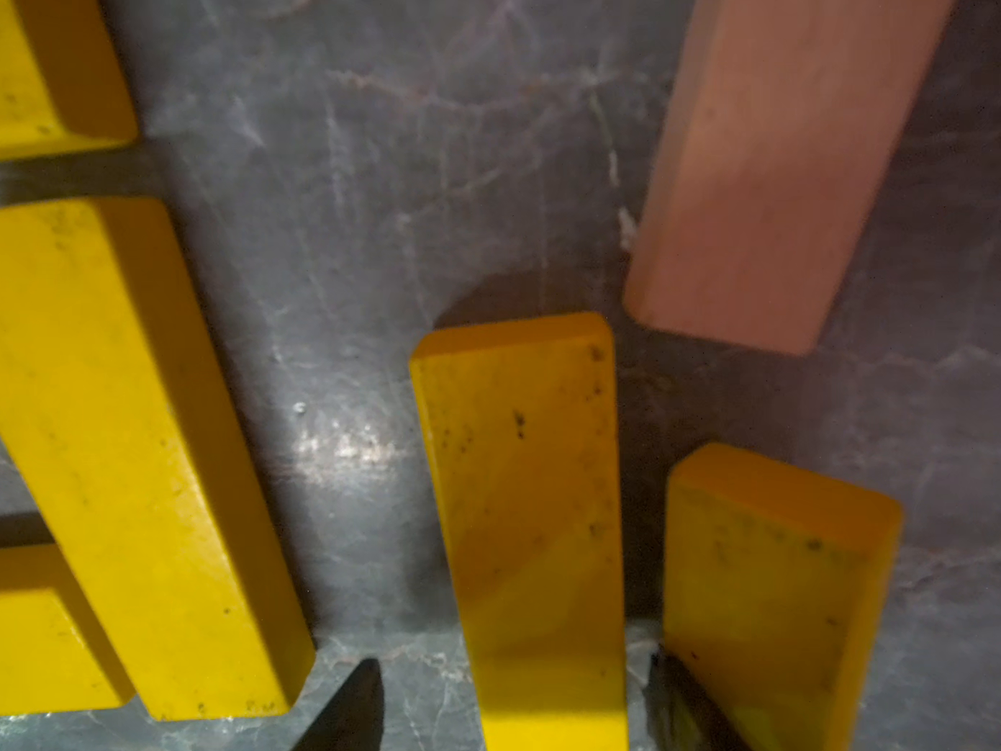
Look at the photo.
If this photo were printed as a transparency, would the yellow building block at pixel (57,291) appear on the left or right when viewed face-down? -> right
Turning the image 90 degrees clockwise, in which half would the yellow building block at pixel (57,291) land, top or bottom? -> top
